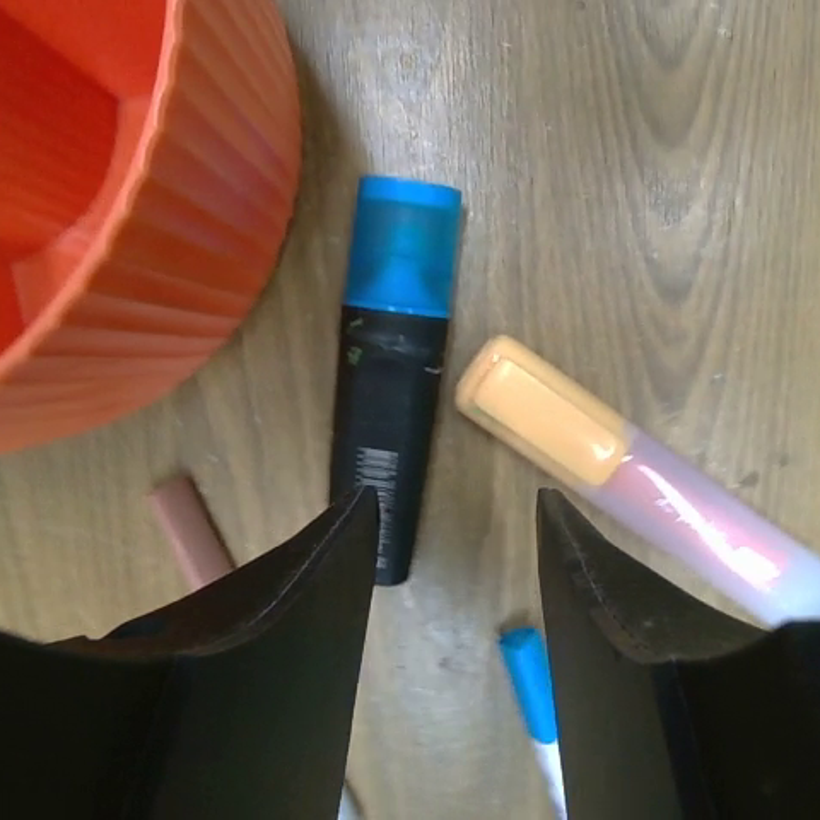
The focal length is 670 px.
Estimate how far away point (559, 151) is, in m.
0.176
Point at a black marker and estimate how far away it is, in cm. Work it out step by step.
Position in the image: (398, 299)
Edge pixels: (337, 375), (438, 388)
Apparent size = sqrt((438 - 337)**2 + (388 - 375)**2) = 102 px
True size ~ 2.6 cm
Depth = focal length * true size / apparent size = 670 * 2.6 / 102 = 17.1 cm
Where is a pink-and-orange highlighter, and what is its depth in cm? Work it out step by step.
Position in the image: (511, 392)
Edge pixels: (625, 524), (674, 455)
Apparent size = sqrt((674 - 625)**2 + (524 - 455)**2) = 85 px
True size ~ 2.2 cm
Depth = focal length * true size / apparent size = 670 * 2.2 / 85 = 17.3 cm
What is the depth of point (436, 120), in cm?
17.5
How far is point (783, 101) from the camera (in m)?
0.175
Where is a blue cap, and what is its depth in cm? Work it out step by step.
Position in the image: (405, 231)
Edge pixels: (396, 311), (413, 182)
Apparent size = sqrt((413 - 396)**2 + (311 - 182)**2) = 130 px
True size ~ 3.1 cm
Depth = focal length * true size / apparent size = 670 * 3.1 / 130 = 16.0 cm
